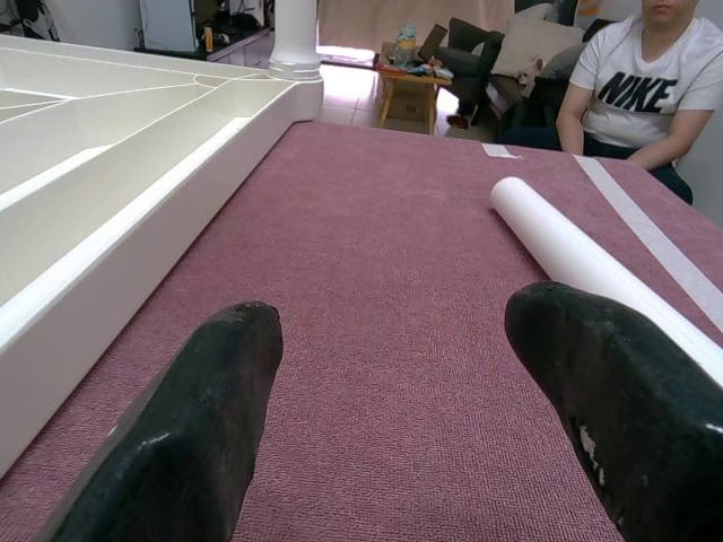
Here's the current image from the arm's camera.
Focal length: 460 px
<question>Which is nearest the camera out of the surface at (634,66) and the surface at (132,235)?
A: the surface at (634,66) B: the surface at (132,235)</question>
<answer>B</answer>
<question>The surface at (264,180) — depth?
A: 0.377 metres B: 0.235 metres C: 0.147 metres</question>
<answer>A</answer>
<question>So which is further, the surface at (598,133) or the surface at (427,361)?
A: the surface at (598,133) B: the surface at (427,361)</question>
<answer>A</answer>
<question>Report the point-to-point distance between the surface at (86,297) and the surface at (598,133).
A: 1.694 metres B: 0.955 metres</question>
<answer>A</answer>
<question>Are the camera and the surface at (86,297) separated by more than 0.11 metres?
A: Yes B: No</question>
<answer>A</answer>
